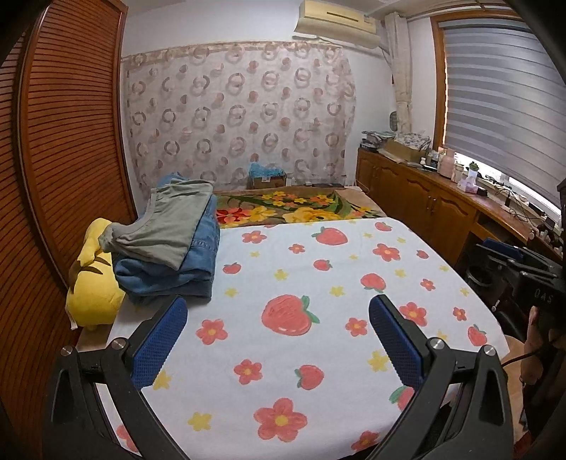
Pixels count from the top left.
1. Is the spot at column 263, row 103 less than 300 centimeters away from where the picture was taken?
Yes.
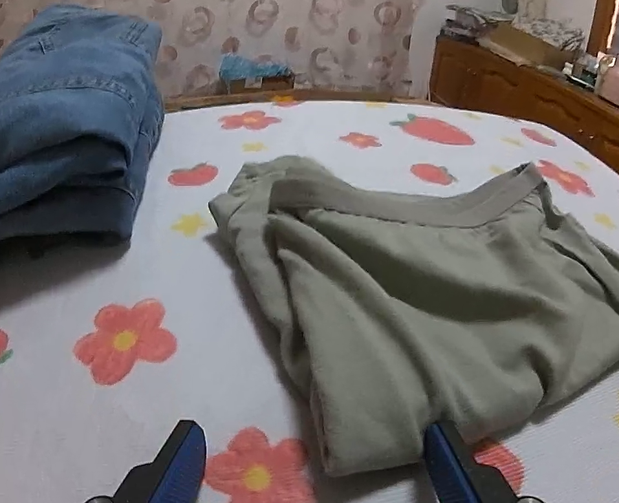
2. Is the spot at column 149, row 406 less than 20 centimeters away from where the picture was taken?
Yes.
